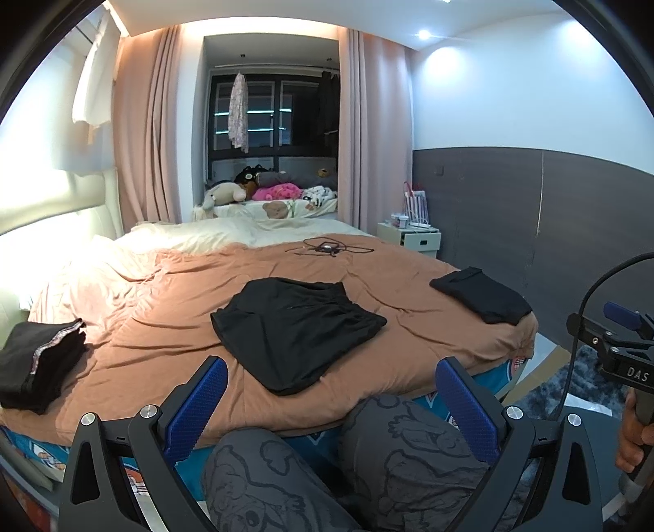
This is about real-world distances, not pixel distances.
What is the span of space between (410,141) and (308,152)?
1127 mm

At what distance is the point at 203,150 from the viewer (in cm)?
191.9

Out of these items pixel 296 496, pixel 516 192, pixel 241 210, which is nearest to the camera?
pixel 296 496

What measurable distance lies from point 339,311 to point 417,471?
0.399 metres

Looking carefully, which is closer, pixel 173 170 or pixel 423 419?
pixel 423 419

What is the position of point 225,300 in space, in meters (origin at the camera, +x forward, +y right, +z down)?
(0.715, -0.301, 0.052)

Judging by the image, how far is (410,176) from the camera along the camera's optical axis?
196.9 centimetres

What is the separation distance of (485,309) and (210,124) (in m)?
2.752

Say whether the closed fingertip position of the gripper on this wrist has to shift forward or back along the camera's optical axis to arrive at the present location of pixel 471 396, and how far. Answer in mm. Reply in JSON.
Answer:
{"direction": "back", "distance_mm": 56}

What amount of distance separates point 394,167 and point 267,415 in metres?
2.045

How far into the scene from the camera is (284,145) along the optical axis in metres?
2.358

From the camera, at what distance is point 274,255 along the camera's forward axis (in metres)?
1.023

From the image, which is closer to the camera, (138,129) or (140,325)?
(140,325)

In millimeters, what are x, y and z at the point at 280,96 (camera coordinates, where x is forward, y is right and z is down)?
(2102, -484, -1972)

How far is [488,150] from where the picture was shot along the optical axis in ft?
4.057

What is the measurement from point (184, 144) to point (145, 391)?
1765 millimetres

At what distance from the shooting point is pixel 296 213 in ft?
6.180

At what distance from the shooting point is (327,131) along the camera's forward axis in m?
2.020

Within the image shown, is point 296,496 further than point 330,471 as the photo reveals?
No

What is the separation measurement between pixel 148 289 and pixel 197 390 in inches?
35.19

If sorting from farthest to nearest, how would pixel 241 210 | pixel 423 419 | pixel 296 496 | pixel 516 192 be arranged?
pixel 241 210
pixel 516 192
pixel 423 419
pixel 296 496

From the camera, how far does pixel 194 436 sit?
0.241 ft

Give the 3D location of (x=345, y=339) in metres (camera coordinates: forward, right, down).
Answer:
(0.486, 0.038, 0.110)

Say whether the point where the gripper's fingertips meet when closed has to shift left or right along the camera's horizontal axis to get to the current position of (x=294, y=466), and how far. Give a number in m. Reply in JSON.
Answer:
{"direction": "left", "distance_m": 0.039}

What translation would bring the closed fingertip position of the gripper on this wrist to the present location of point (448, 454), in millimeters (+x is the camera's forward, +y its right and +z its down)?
(97, 149, 173)

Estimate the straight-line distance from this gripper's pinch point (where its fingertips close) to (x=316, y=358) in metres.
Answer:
0.323

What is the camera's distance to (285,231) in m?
1.495
